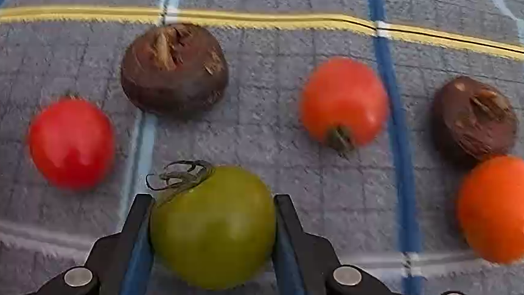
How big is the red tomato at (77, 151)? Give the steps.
Real span: about 3.2 cm
Edge pixels: (47, 105), (99, 183)
Apparent span = sqrt((99 - 47)^2 + (183 - 105)^2) = 94 px
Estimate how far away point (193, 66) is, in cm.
13.3
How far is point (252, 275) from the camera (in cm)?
10.2
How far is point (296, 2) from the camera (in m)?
0.178
